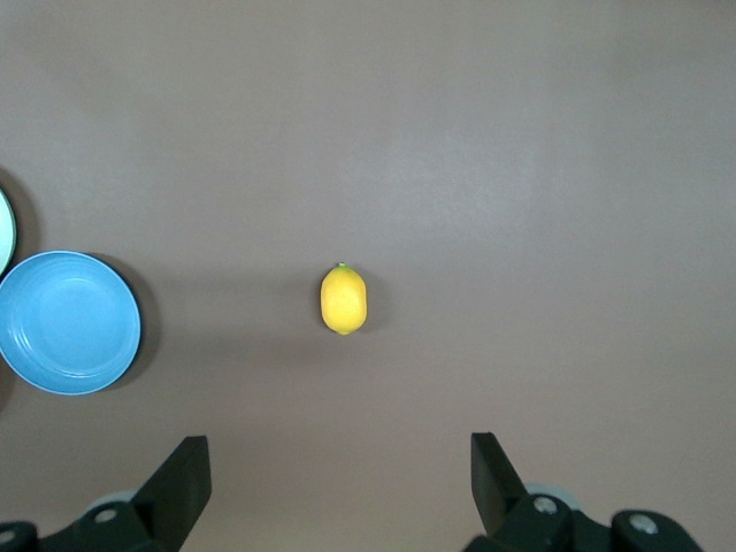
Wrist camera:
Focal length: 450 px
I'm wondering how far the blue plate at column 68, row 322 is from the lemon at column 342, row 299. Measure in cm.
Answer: 38.5 centimetres.
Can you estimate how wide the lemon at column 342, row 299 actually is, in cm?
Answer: 5.9 centimetres.
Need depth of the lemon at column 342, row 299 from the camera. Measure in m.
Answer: 0.544 metres.
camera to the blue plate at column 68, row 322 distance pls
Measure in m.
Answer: 0.604 metres.
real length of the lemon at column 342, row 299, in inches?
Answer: 3.5 inches.
